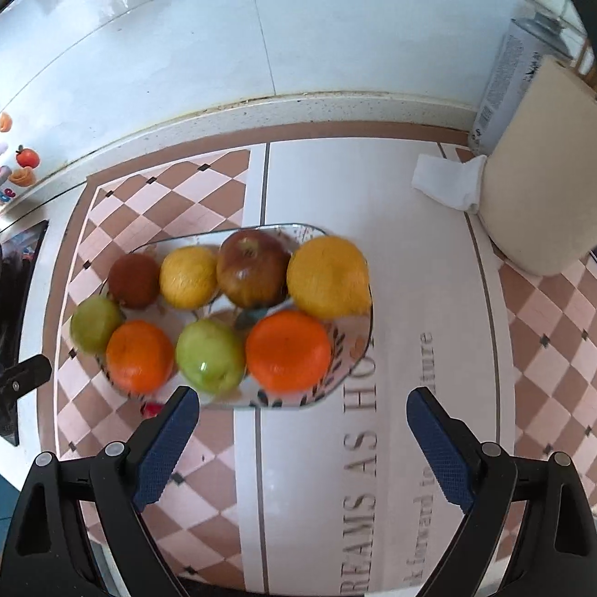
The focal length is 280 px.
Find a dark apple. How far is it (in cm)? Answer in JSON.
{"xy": [253, 260], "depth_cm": 20.1}
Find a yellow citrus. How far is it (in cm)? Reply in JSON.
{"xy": [327, 278], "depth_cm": 18.7}
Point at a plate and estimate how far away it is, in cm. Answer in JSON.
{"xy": [348, 334], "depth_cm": 22.8}
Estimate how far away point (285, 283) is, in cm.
21.4
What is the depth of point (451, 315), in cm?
24.0
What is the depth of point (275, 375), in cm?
19.1
